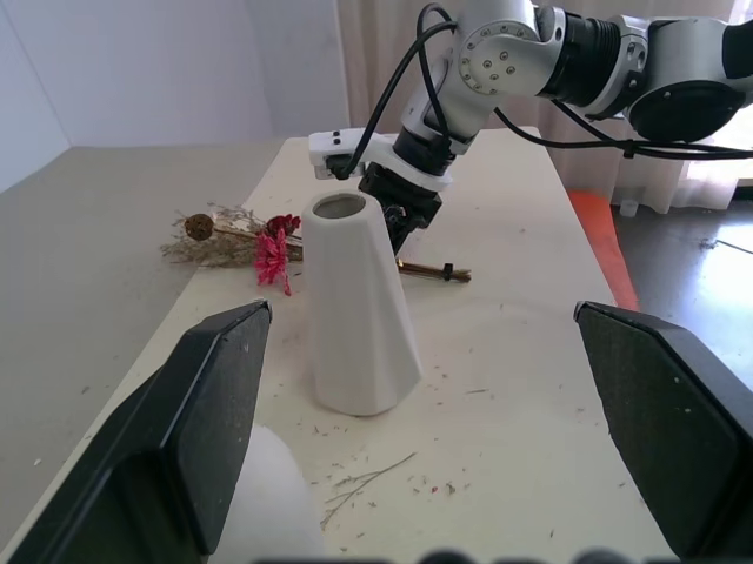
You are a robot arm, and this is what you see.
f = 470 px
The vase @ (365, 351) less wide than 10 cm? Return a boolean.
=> True
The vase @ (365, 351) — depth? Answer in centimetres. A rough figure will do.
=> Approx. 28 cm.
